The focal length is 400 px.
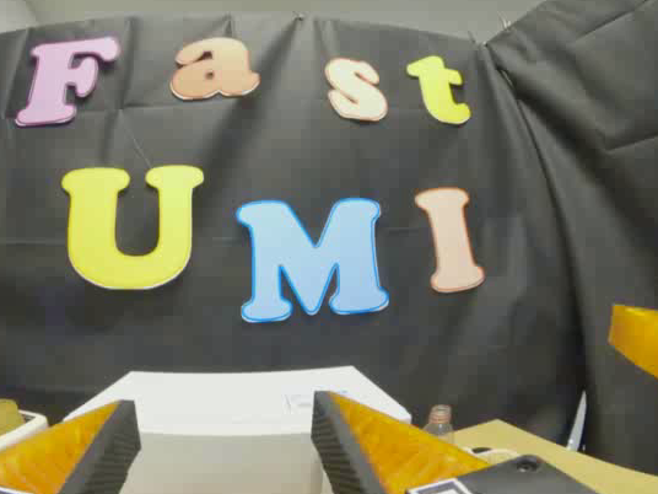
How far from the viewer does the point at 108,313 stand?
79.0 centimetres

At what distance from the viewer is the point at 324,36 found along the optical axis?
1.085 metres

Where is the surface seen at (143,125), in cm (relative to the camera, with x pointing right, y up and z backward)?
(-48.1, 36.8, -90.8)

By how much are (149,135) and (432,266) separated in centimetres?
84.5

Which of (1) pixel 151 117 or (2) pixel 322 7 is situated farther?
(2) pixel 322 7

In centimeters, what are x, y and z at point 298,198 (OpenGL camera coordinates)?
(-7.3, 13.7, -97.0)

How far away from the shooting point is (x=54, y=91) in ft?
2.706

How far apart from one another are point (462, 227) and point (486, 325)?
0.305 metres

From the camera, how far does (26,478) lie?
0.212ft

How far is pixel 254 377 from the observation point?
71.0 centimetres

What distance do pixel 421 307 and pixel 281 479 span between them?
66.3 cm

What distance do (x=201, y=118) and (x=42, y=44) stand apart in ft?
2.114

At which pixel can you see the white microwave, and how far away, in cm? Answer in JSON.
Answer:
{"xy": [235, 463], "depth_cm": 39.9}

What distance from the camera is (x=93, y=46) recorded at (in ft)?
2.902

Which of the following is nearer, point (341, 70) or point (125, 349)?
point (125, 349)

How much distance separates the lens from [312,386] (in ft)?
2.111

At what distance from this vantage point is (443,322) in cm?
98.9

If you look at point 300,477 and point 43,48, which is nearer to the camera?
point 300,477
